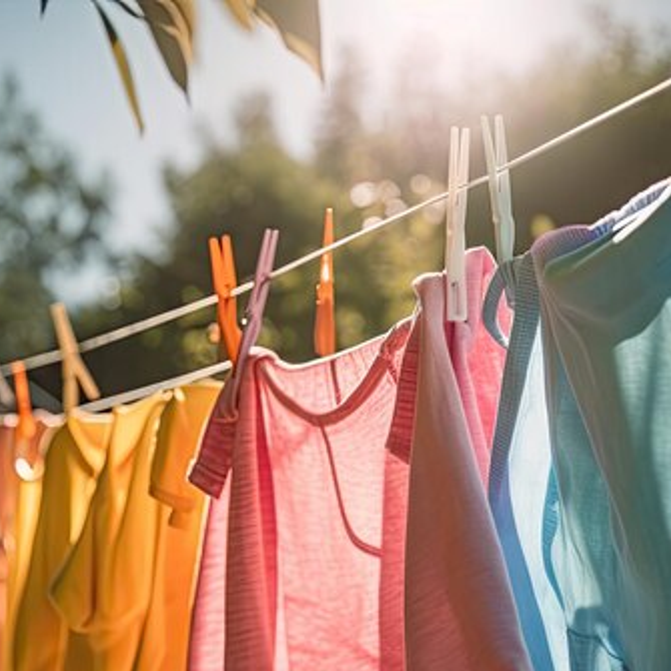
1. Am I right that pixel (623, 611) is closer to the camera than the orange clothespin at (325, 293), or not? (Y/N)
Y
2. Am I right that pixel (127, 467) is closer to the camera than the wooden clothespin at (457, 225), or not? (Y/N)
N
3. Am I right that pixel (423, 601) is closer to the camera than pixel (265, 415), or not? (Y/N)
Y
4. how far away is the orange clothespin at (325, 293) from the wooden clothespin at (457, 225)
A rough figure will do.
5 in
